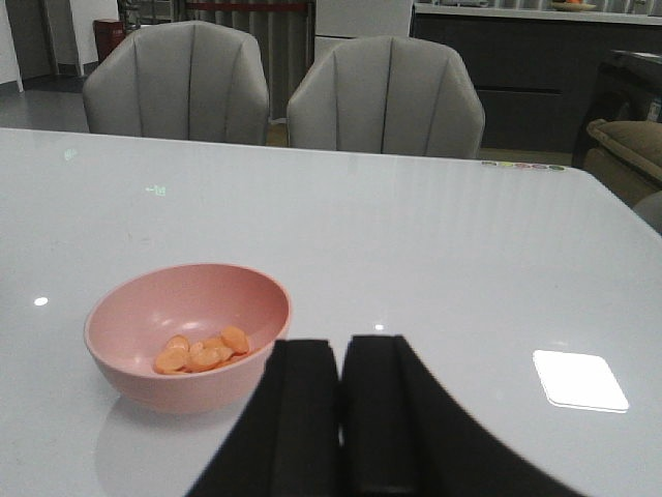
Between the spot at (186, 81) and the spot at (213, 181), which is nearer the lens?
The spot at (213, 181).

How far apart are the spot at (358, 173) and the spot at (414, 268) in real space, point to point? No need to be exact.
Around 31 cm.

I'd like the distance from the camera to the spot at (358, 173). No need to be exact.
Around 81 cm.

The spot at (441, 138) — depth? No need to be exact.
Around 126 cm.

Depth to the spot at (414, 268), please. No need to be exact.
Around 54 cm.

